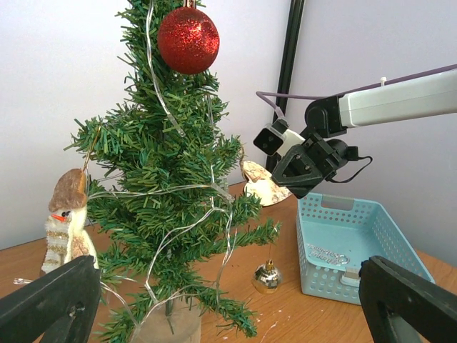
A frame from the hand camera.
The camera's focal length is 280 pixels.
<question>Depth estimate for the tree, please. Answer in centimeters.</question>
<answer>In this image, the depth of the tree is roughly 26.9cm.</answer>
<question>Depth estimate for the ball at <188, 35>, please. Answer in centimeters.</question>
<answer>In this image, the depth of the ball at <188, 35> is roughly 20.2cm.</answer>
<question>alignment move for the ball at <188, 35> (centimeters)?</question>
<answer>For the TCP to aim directly at the ball at <188, 35>, the required in-plane correction is 3.1cm to the left and 7.7cm up.</answer>
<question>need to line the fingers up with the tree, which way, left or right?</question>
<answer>Compared with the jaws, the tree is off to the left.</answer>
